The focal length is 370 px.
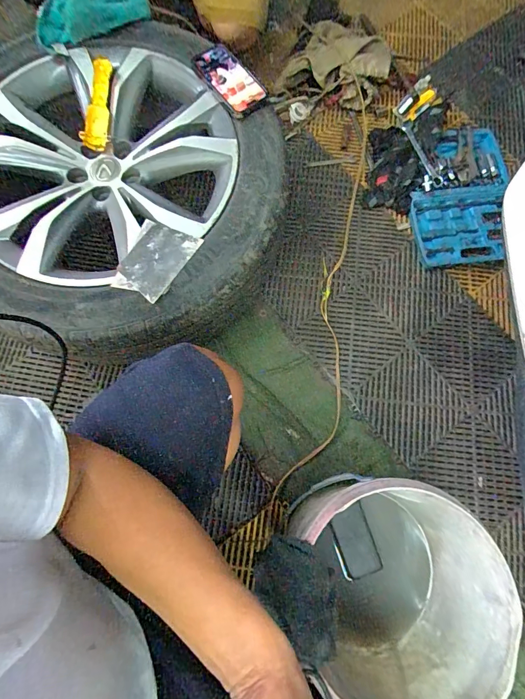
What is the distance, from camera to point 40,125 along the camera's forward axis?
741 mm

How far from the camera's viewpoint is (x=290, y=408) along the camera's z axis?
0.847 meters

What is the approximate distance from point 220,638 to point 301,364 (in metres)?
0.623

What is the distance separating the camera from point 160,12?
2.712 ft

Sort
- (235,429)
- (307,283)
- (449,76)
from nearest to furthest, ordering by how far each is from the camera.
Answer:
1. (235,429)
2. (307,283)
3. (449,76)

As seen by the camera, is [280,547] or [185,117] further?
[185,117]

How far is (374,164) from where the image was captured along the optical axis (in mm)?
961

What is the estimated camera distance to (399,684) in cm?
53.6

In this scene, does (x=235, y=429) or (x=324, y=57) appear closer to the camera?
(x=235, y=429)

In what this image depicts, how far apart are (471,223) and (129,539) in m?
1.000

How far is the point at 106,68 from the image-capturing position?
727 mm

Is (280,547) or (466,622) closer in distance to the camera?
(280,547)

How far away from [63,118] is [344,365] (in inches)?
30.94

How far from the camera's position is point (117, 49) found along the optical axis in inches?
30.04

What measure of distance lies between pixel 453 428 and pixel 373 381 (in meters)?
0.200

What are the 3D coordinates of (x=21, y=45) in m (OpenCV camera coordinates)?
(-0.446, -0.564, 0.686)

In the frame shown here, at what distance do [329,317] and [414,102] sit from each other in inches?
25.83

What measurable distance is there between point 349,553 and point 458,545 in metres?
0.179

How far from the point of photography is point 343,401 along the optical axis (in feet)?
2.772

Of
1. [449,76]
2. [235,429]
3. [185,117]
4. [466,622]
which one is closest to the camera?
[235,429]

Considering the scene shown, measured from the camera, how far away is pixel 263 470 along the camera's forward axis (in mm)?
809

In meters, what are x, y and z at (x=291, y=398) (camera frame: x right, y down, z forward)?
(0.068, 0.112, 0.851)

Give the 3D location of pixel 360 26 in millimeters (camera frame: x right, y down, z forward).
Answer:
(280, -924, 1058)
